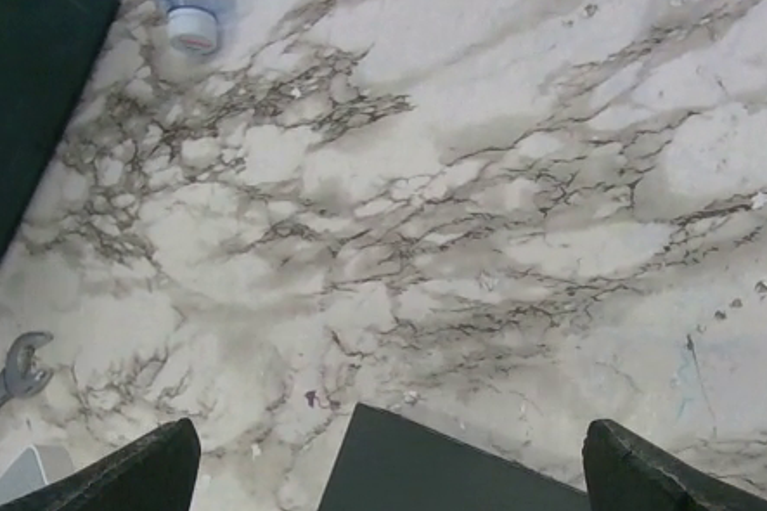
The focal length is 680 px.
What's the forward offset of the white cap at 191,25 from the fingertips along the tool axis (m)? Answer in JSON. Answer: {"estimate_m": 0.372}
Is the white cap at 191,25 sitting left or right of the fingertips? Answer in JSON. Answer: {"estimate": "left"}
